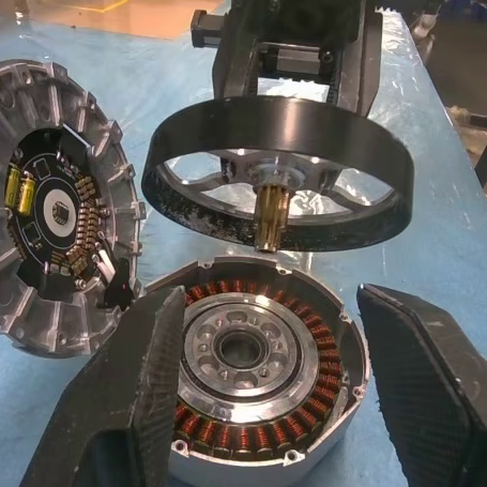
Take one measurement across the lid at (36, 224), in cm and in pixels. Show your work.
Actual span ≈ 8.7 cm
Edge pixels: (29, 350), (47, 63)
Span in pixels = √((47 − 29)² + (350 − 63)²) = 288 px
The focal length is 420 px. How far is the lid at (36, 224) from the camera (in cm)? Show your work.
Depth = focal length × actual span ÷ span in pixels = 420 × 8.7 ÷ 288 = 12.7 cm
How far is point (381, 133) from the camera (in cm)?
11.2
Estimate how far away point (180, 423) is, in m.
0.137
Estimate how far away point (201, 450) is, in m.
0.132
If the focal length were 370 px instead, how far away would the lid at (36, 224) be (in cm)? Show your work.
Depth = focal length × actual span ÷ span in pixels = 370 × 8.7 ÷ 288 = 11.2 cm
